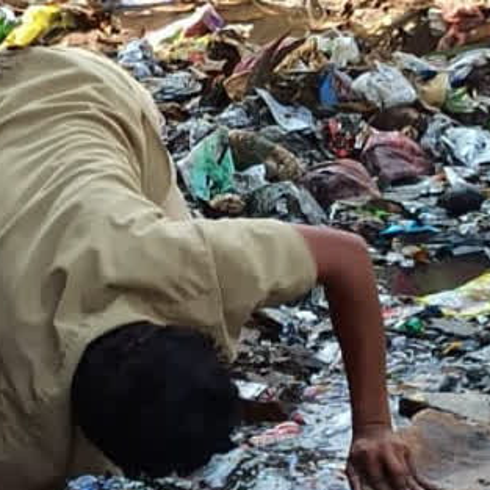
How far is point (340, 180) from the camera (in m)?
6.926
